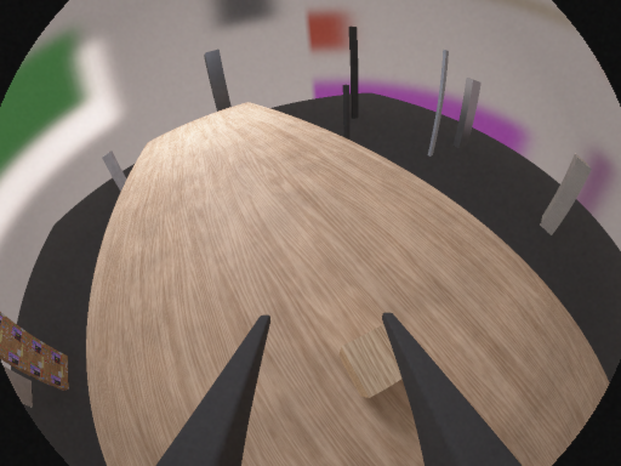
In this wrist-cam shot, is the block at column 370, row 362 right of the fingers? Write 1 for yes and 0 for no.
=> 1
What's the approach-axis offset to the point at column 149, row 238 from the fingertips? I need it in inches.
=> 6.5 in
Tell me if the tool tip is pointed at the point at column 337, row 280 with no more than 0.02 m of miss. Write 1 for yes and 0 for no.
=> 0
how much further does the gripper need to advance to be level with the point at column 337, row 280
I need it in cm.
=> 9.3 cm
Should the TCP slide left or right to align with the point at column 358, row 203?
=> Right
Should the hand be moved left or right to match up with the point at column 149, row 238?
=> Left
